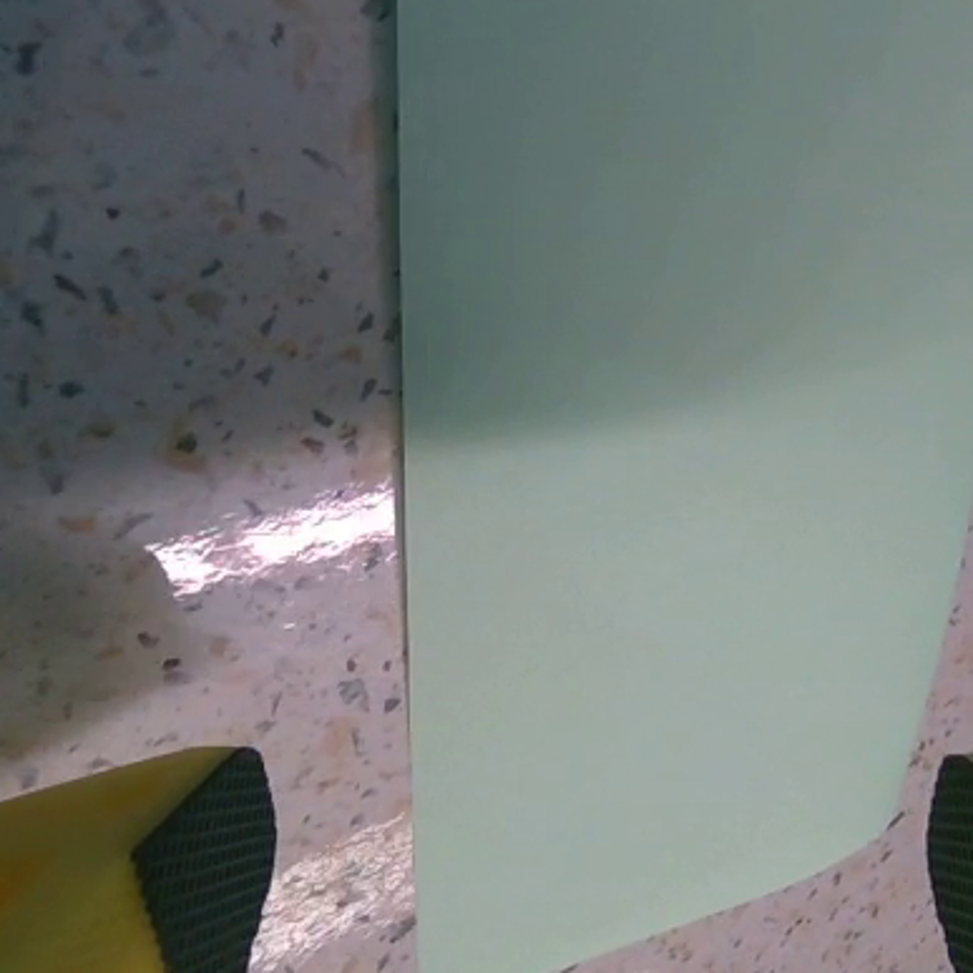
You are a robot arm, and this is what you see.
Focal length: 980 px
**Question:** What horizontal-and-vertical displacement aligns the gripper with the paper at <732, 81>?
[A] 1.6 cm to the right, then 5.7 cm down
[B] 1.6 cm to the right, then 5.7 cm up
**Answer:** B

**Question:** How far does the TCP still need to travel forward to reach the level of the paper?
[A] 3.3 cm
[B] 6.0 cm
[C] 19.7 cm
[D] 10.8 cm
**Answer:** B

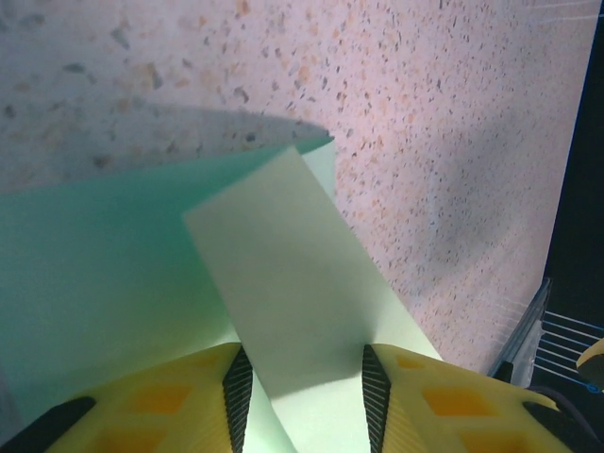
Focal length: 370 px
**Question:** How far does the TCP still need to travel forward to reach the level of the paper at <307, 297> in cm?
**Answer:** 0.7 cm.

